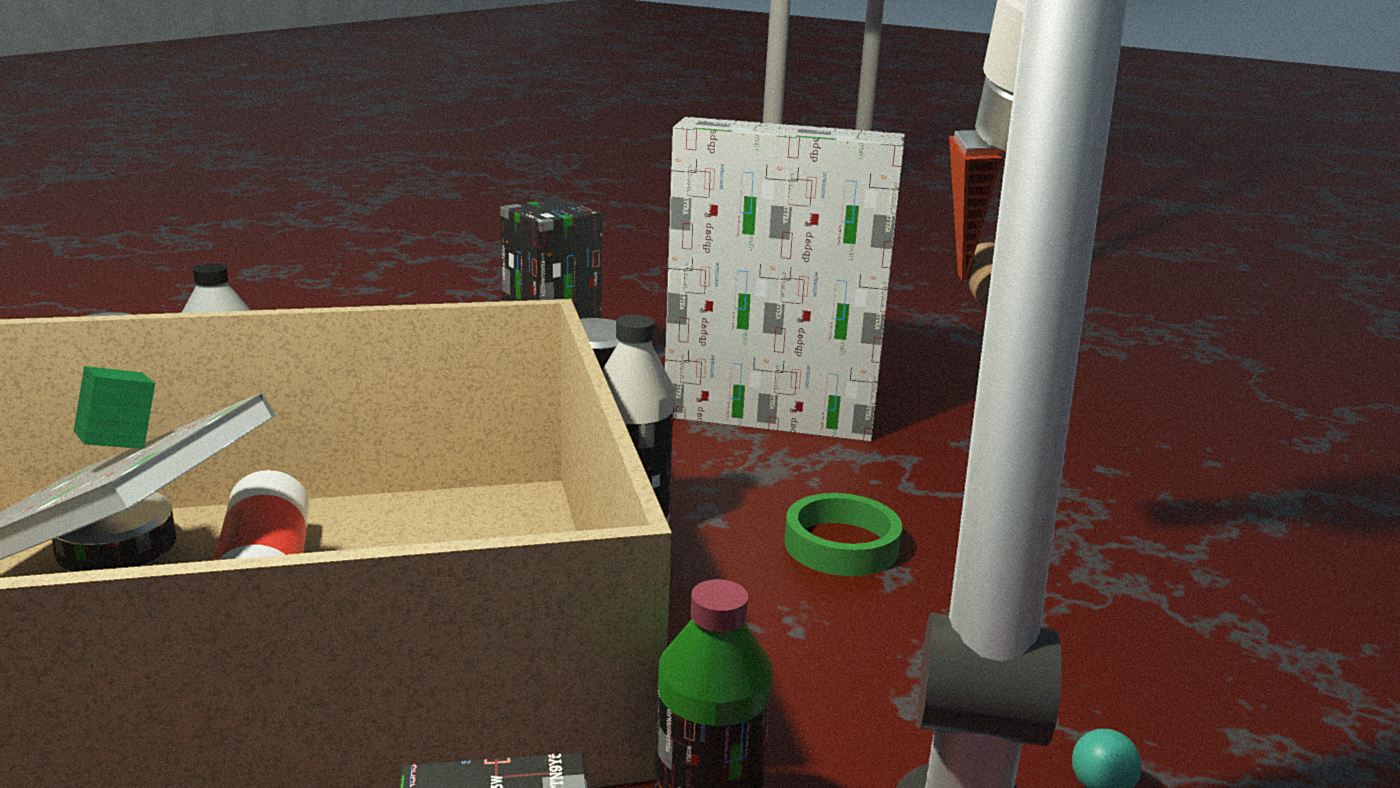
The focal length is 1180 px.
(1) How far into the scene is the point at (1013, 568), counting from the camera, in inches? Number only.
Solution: 23.1
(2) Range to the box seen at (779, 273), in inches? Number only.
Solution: 44.1
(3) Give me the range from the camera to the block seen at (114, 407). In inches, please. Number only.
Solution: 31.6
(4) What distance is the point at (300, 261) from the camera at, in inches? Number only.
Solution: 64.1
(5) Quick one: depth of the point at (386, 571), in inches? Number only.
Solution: 24.2
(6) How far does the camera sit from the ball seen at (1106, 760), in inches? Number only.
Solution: 27.4
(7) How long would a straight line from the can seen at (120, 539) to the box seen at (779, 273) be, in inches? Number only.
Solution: 23.7
